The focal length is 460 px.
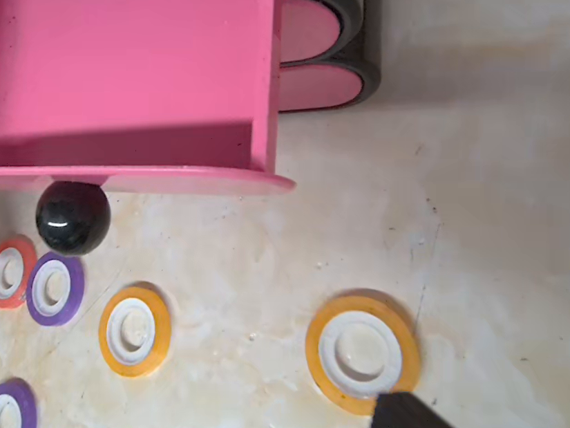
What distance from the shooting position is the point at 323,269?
29.3 centimetres

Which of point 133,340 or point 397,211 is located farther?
point 133,340

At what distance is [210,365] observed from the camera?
30.0cm

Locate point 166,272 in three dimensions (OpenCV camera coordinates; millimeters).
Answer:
(-84, 39, 322)

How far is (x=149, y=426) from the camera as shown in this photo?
302 mm

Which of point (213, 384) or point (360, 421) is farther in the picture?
point (213, 384)

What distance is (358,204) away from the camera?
0.296 m

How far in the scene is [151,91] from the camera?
19.2cm

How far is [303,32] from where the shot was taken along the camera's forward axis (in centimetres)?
22.5

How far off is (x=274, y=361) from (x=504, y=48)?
206 millimetres

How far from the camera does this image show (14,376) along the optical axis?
0.340m

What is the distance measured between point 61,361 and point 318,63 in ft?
0.878

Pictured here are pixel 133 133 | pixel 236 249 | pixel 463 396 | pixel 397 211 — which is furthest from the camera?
pixel 236 249

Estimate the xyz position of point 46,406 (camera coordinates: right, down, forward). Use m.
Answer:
(-0.177, 0.136, 0.326)

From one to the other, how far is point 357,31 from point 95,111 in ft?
0.420

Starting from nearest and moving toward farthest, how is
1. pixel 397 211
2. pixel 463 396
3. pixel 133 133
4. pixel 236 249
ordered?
1. pixel 133 133
2. pixel 463 396
3. pixel 397 211
4. pixel 236 249

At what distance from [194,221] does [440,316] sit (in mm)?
152

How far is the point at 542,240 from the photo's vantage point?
26.9cm

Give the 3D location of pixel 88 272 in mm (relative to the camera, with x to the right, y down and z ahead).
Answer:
(-151, 43, 341)

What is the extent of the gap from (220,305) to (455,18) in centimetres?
21.4

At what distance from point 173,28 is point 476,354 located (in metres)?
0.204

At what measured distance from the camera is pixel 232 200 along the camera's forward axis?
1.045 ft

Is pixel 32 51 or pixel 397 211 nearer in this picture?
pixel 32 51
